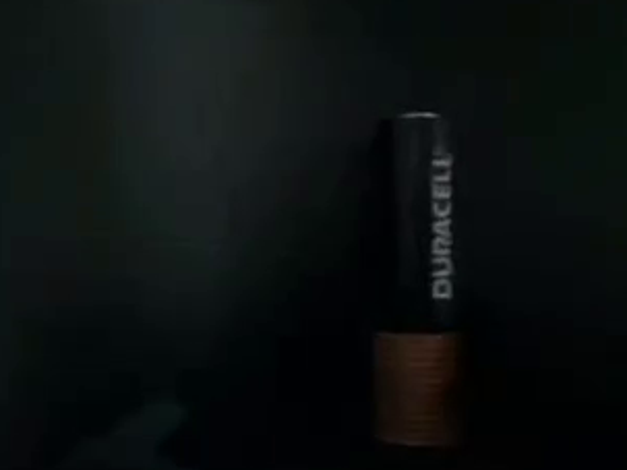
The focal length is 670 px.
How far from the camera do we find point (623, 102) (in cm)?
11.1

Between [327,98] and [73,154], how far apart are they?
4.4cm

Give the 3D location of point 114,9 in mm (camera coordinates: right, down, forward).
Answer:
(-34, -39, 113)

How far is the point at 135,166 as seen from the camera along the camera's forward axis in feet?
0.369

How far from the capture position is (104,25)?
113 millimetres

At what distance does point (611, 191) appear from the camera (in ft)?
0.362

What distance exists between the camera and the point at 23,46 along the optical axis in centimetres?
11.4

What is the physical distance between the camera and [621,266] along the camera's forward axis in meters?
0.110

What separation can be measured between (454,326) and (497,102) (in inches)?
1.56

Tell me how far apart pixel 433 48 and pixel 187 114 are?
0.141 feet

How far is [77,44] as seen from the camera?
0.113m

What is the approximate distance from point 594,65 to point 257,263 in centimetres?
6.5

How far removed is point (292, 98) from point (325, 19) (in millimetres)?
15

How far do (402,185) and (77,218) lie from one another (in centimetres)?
5.5

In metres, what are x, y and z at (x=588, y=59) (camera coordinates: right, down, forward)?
(0.046, -0.030, 0.111)

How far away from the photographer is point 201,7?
11.3 centimetres

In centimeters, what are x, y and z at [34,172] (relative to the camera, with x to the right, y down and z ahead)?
(-4.7, -1.1, 11.3)

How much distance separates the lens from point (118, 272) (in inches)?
4.41
